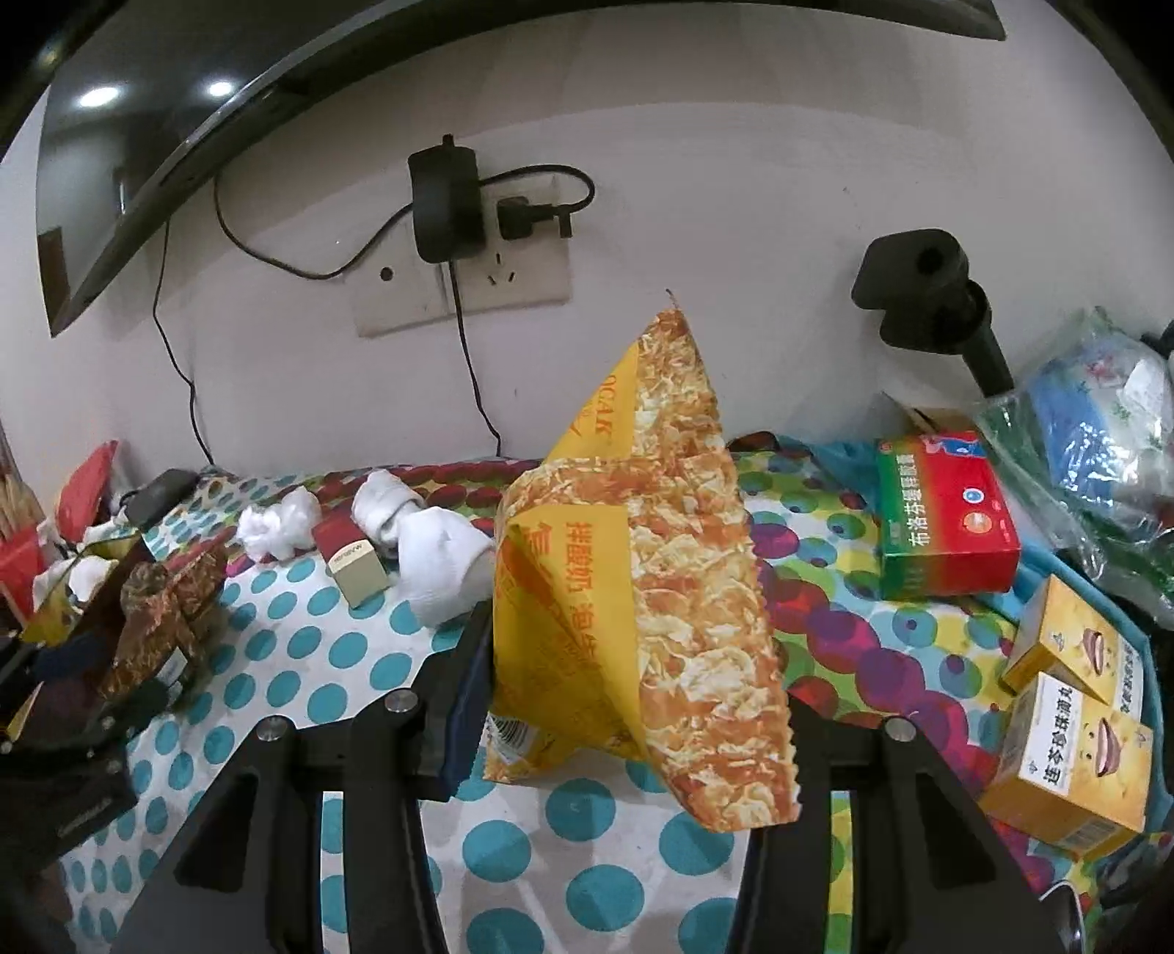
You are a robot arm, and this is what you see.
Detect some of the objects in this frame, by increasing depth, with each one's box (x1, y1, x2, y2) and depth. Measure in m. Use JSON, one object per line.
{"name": "brown plastic snack bag", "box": [486, 310, 799, 831], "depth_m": 0.070}
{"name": "red green medicine box", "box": [878, 432, 1020, 599], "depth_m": 0.158}
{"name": "crumpled white tissue", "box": [398, 507, 495, 627], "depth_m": 0.189}
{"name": "black power adapter", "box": [408, 134, 486, 263], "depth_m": 0.200}
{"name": "crumpled white tissue", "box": [351, 470, 423, 551], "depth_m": 0.238}
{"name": "crumpled white tissue", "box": [236, 487, 322, 562], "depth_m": 0.257}
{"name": "white wall socket", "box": [456, 176, 571, 313], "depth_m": 0.259}
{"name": "white wall socket", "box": [343, 216, 451, 337], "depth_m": 0.275}

